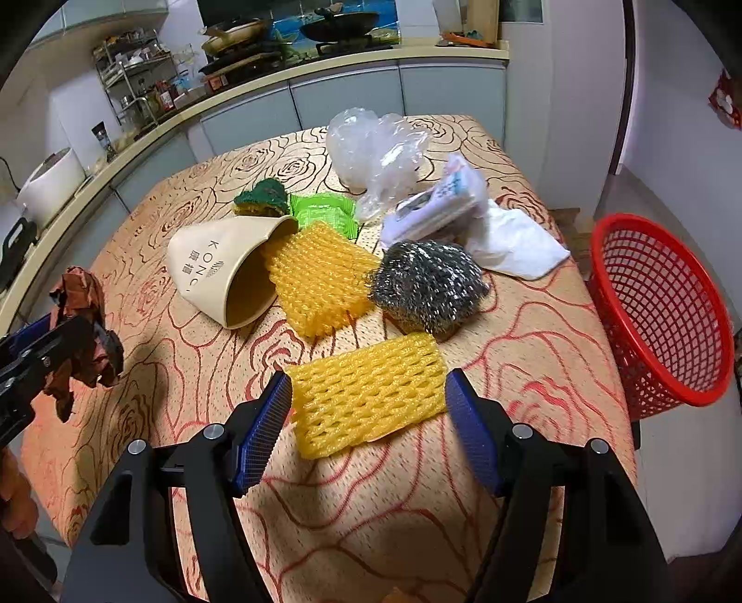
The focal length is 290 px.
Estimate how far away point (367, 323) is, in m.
0.164
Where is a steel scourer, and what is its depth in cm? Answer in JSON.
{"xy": [427, 283], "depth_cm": 12.8}
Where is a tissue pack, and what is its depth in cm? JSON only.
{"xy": [441, 204], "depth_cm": 14.2}
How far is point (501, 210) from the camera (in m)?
0.161
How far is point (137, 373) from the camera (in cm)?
16.8
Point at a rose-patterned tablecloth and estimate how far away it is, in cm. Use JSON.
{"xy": [463, 510], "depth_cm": 9.6}
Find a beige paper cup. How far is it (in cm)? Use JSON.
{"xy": [222, 274], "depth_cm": 15.7}
